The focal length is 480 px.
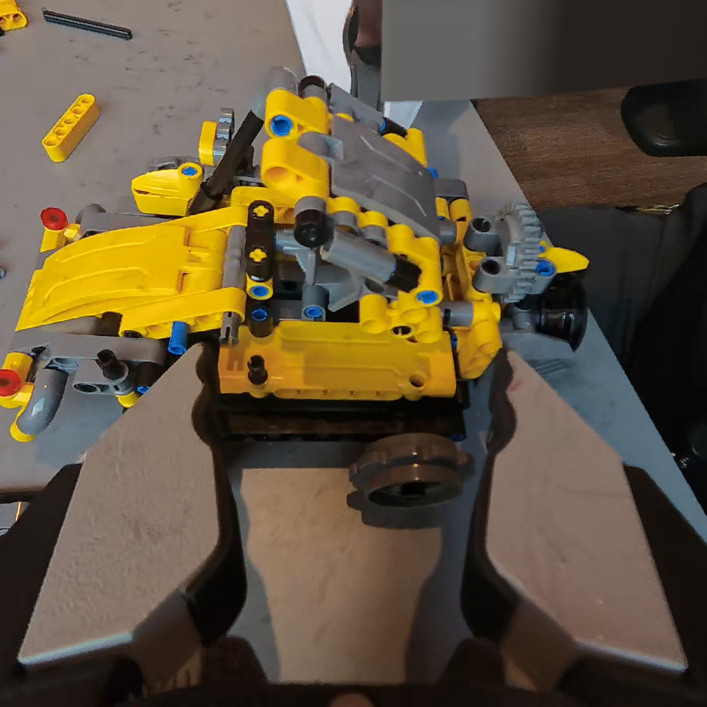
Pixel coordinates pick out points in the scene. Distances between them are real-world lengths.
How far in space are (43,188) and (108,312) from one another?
4.63 inches

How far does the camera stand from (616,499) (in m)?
0.079

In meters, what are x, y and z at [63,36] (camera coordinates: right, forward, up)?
(-0.158, 0.277, 0.170)

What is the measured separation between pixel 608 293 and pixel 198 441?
33.8 cm

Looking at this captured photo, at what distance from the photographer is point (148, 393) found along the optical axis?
0.358 ft

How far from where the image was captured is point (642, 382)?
30.2 cm

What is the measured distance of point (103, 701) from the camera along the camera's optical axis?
0.052m

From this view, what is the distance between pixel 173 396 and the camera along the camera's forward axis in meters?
0.107

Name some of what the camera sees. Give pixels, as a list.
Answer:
- car (336, 279)

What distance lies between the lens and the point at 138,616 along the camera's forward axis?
61 millimetres

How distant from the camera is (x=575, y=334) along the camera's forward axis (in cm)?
15.9

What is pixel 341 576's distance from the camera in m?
0.150

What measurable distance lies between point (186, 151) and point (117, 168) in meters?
0.033

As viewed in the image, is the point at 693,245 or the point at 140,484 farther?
the point at 693,245

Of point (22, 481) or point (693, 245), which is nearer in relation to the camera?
point (22, 481)

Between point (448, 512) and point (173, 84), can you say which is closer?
point (448, 512)

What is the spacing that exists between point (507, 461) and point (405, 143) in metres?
0.095

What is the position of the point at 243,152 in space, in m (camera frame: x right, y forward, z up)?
(-0.034, 0.155, 0.061)
